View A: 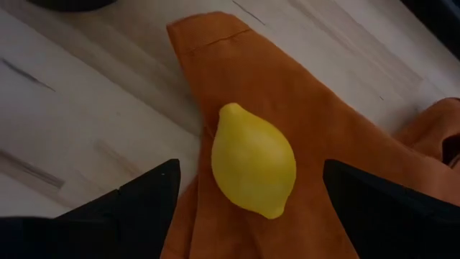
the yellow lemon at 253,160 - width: 5 centimeters
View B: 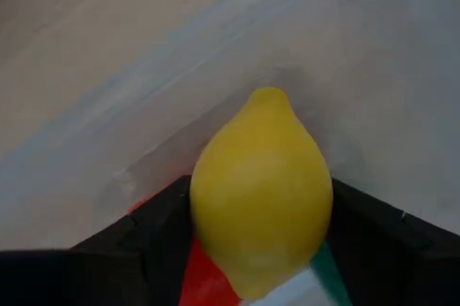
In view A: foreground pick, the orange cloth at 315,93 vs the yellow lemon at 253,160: the yellow lemon
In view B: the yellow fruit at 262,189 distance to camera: 8 centimeters
